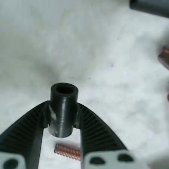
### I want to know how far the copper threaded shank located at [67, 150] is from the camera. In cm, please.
15.4 cm.

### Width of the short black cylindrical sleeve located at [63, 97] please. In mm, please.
18 mm.

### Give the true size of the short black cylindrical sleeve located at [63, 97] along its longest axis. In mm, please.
36 mm.

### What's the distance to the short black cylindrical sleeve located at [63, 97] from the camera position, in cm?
10.2 cm.

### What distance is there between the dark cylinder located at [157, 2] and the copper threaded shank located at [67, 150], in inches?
5.2 in.

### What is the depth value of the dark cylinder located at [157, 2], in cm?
8.4 cm.

